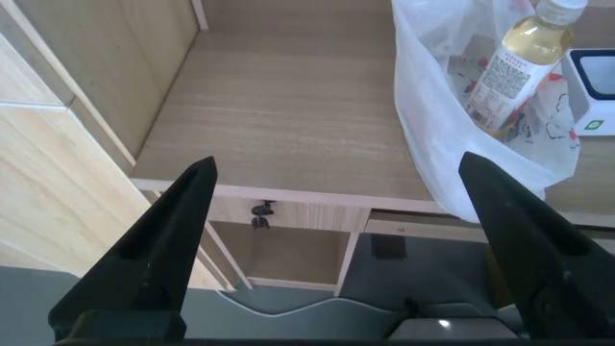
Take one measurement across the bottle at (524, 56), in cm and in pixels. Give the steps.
Actual size ≈ 6.2 cm
Endpoints: (503, 40), (547, 74)
Size in the image = √((547 - 503)² + (74 - 40)²) = 56 px
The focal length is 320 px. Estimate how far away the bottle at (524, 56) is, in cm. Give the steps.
Distance = focal length × actual size / size in the image = 320 × 6.2 / 56 = 35.4 cm
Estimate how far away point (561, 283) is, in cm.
8.0
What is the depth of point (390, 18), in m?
0.624
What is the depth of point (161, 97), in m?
0.487
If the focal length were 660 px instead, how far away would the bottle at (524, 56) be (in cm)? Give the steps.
Distance = focal length × actual size / size in the image = 660 × 6.2 / 56 = 73.1 cm
